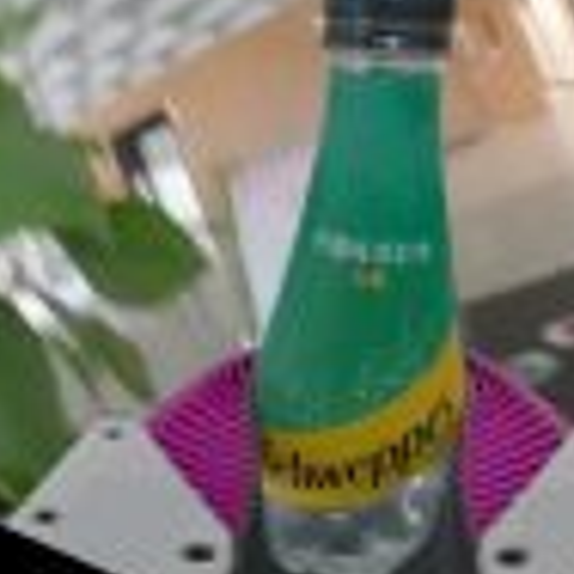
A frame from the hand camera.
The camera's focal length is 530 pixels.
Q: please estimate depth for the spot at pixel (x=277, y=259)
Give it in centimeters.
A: About 62.7 cm.
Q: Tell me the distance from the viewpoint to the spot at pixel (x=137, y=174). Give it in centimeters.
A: About 917.4 cm.
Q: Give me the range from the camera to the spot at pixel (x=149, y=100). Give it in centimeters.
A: About 865.9 cm.
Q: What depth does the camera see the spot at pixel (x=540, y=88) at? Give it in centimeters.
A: About 629.5 cm.
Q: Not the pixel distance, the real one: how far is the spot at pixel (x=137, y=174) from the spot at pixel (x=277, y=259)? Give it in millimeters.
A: About 9153 mm.
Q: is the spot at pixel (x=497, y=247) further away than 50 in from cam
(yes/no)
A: Yes.
